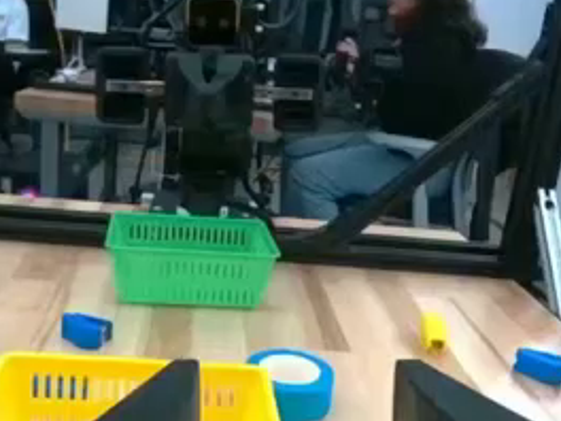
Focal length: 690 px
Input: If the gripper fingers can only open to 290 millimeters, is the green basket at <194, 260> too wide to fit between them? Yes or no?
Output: No.
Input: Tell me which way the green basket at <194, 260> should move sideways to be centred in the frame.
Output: right
